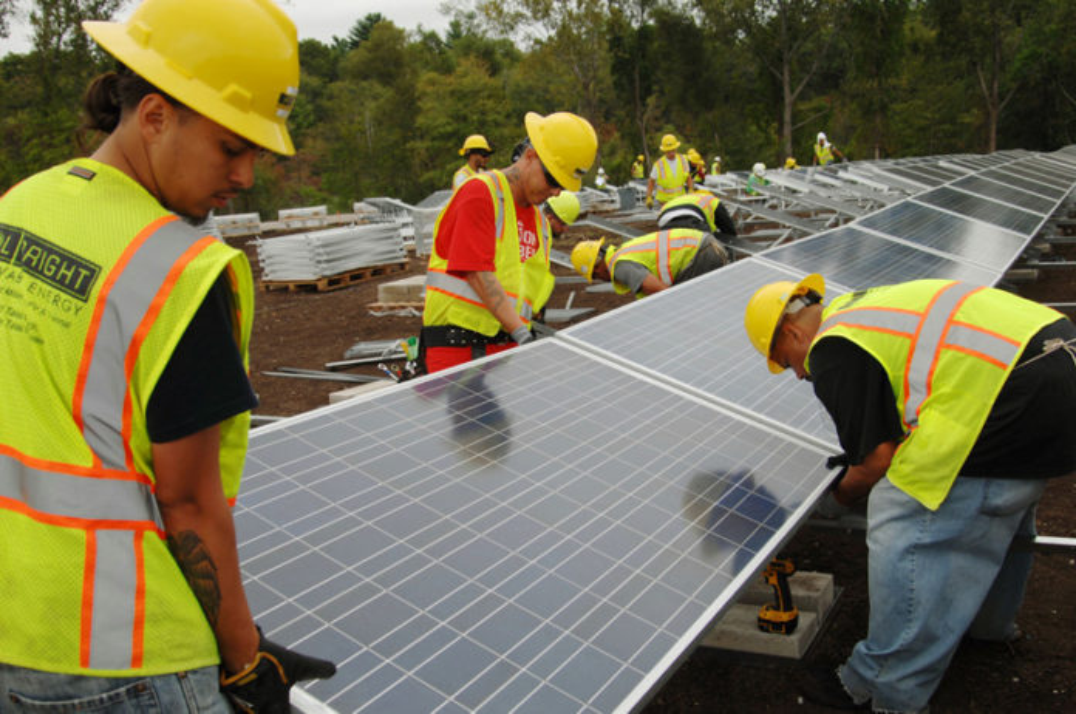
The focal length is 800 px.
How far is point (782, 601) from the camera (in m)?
3.56
